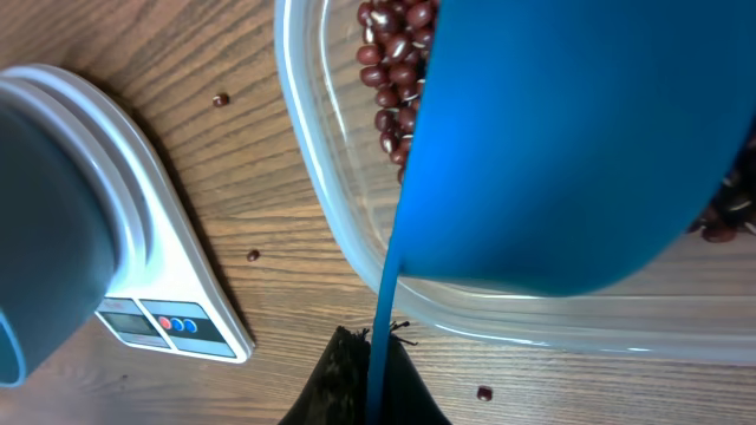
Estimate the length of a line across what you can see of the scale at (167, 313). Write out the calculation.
Actual span ~ 21.3 cm
Edge pixels: (40, 65), (188, 355)
Span in the image = sqrt((188 - 40)**2 + (355 - 65)**2) = 326 px
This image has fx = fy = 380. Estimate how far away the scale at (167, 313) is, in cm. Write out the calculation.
Depth = focal length * actual span / span in the image = 380 * 21.3 / 326 = 24.8 cm
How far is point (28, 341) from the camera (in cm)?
17.2
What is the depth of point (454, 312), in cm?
19.6
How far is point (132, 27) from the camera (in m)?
0.199
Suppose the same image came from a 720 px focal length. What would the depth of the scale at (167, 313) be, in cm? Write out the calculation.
Depth = focal length * actual span / span in the image = 720 * 21.3 / 326 = 47.0 cm
